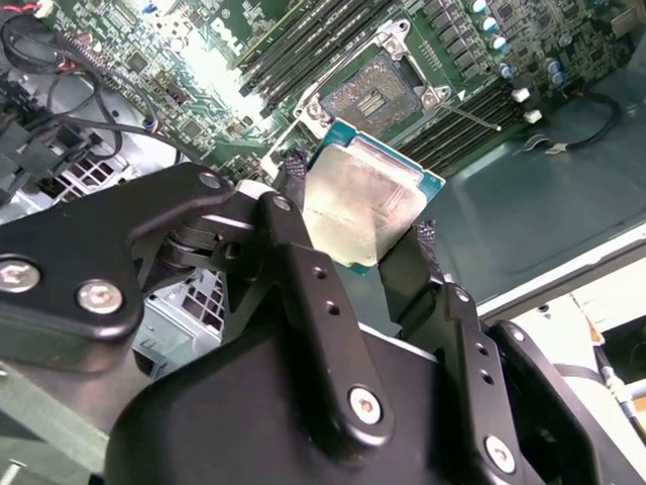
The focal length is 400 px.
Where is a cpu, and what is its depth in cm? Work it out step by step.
Pixel: (368, 197)
Opposite edges: (308, 172), (406, 229)
Size in pixels = √((406 − 308)² + (229 − 172)²) = 113 px
Physical size ≈ 4.1 cm
Depth = focal length × physical size ÷ size in pixels = 400 × 4.1 ÷ 113 = 14.5 cm
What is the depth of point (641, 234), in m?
0.185
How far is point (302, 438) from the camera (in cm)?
6.1
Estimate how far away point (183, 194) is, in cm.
9.4
